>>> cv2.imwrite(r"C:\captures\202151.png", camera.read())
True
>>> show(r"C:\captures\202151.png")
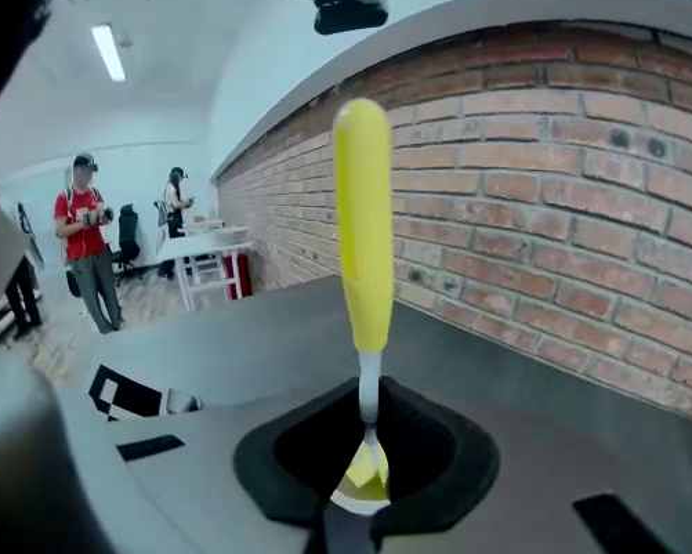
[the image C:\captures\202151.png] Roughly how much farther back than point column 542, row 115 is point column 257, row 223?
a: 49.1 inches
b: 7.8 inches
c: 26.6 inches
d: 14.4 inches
a
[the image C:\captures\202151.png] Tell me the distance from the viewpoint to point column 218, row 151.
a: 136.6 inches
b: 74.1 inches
b
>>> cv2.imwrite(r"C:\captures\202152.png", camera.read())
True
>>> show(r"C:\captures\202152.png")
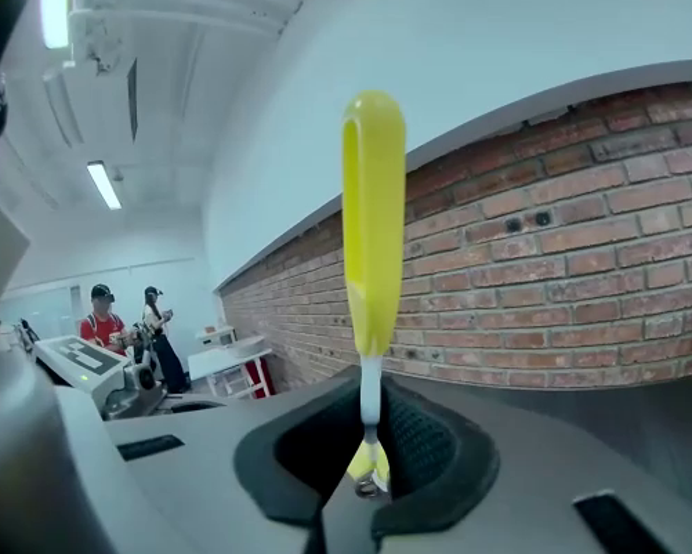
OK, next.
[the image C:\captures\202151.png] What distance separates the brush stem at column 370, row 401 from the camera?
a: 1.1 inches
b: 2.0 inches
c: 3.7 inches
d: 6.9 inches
c
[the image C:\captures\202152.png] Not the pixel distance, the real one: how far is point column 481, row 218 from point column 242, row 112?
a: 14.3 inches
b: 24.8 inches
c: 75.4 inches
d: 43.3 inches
c
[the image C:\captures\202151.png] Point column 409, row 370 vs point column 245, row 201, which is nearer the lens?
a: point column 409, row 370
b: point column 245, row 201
a
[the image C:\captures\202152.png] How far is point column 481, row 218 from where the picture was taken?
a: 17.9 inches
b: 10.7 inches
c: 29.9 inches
a
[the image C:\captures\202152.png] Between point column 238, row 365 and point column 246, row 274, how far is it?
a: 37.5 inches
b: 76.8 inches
a
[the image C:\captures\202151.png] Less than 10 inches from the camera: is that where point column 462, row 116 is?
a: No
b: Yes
a
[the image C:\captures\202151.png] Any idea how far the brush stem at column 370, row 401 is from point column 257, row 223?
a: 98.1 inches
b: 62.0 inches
b
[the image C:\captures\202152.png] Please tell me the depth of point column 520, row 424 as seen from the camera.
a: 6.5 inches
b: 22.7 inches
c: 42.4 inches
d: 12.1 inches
d
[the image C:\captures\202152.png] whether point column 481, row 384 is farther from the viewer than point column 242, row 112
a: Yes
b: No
b
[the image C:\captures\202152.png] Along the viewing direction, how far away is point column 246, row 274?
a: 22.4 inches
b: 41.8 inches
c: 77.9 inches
c
